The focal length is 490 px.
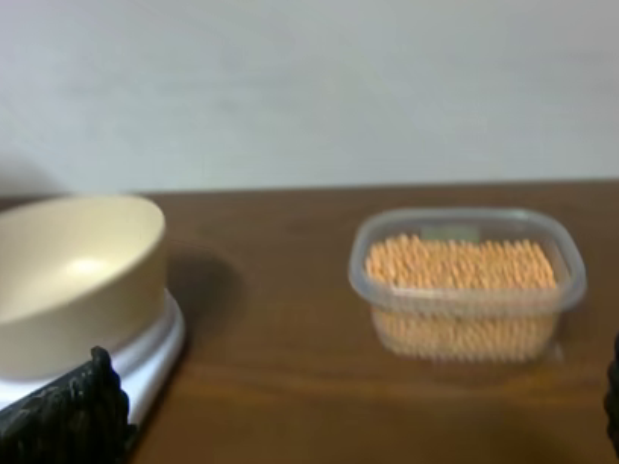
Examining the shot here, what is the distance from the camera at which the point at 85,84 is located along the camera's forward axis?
0.633 metres

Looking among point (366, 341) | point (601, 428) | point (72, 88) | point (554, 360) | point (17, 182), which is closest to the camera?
point (601, 428)

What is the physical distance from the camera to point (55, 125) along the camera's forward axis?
2.193 feet

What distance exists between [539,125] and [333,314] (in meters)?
0.350

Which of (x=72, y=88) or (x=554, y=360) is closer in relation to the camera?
(x=554, y=360)

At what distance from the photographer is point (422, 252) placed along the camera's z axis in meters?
0.373

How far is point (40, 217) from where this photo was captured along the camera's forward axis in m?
0.421

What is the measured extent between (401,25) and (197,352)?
1.307 feet

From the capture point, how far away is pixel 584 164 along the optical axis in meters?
0.573

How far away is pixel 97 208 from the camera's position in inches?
16.76

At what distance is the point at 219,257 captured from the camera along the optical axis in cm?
52.5

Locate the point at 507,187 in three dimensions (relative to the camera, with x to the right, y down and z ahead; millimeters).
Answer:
(244, -55, 585)

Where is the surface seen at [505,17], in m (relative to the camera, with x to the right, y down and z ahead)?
(0.213, -0.233, 0.509)

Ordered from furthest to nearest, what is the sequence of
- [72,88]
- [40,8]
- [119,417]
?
[72,88]
[40,8]
[119,417]

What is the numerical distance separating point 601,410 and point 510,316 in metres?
0.082

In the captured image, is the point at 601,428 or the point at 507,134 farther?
the point at 507,134

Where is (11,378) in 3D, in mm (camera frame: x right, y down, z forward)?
(-180, 89, 318)

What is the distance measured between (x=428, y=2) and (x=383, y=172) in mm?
206

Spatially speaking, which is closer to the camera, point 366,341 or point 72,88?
point 366,341

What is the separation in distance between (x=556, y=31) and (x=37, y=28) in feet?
1.973

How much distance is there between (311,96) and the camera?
590 mm

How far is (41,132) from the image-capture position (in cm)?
67.7

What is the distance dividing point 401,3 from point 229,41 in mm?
201
